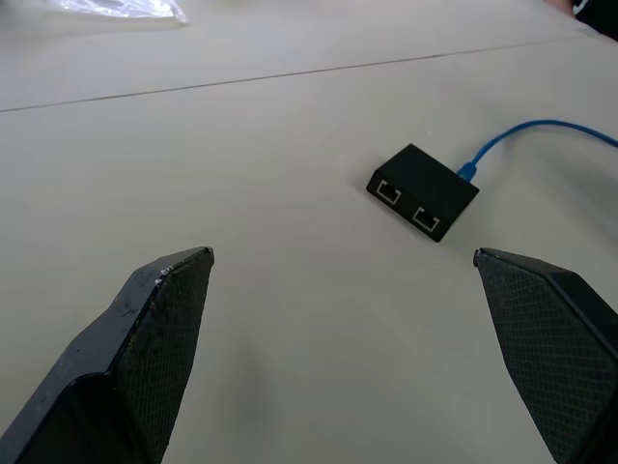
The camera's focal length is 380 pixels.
the small black box at (412, 183)_width - 5 cm
